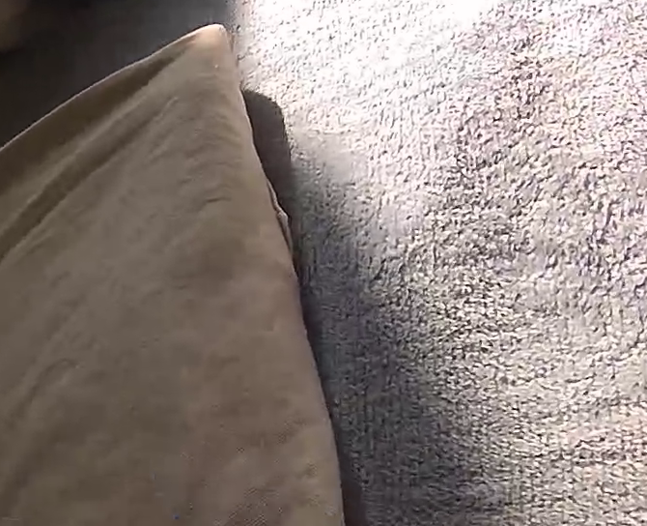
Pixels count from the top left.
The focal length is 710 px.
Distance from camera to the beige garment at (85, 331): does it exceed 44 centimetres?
no
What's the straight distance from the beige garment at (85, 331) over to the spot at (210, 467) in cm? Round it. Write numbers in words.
seven centimetres
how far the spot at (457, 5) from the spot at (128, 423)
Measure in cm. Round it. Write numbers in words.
eighteen centimetres
